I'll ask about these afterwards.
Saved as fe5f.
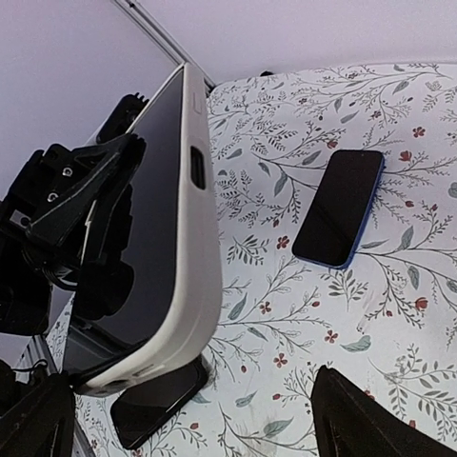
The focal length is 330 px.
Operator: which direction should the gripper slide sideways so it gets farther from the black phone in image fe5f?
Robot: Right.
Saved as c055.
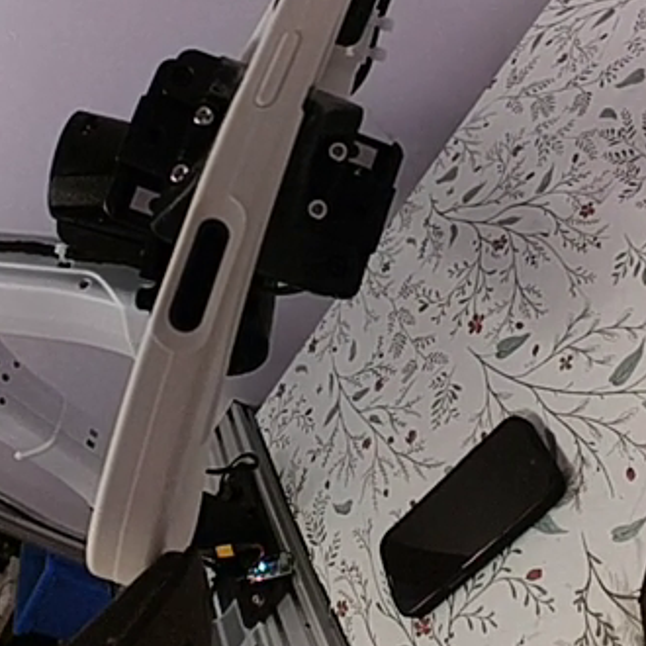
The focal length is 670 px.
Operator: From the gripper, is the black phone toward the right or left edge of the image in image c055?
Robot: Right.
